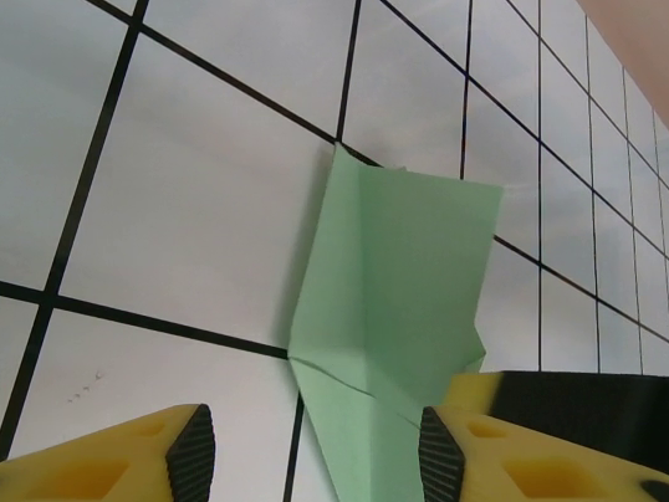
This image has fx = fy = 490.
**Could you estimate how far the paper near (399,259) is from the camera?
(a) 0.219m (b) 0.417m**
a

**Who is nearer to the camera, pixel (668,215) or pixel (152,433)?
(a) pixel (668,215) (b) pixel (152,433)**
b

**Depth to pixel (131,128), please.
(a) 0.162m (b) 0.310m**
a

**Let me know the depth of pixel (479,14).
(a) 0.530m (b) 0.347m**
b

